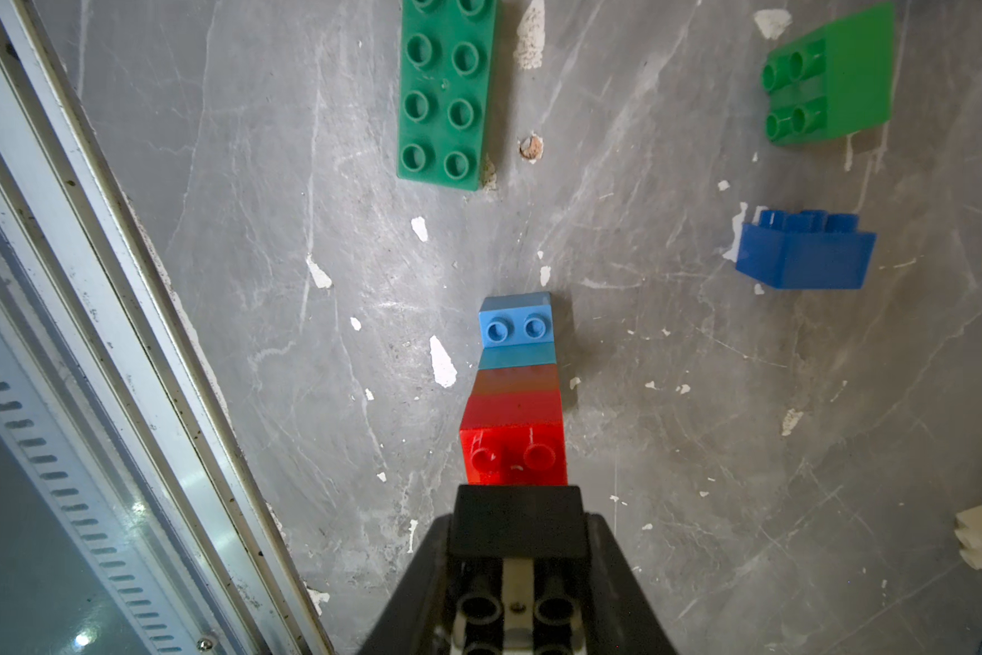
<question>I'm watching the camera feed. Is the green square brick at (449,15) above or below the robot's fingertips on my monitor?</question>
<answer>above</answer>
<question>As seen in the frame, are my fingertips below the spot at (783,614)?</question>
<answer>no</answer>
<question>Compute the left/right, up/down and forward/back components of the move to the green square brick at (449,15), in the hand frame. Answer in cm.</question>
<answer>left 2.2, up 11.8 and forward 9.4</answer>
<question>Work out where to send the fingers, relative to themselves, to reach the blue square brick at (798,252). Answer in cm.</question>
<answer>right 10.4, up 4.8 and forward 7.3</answer>
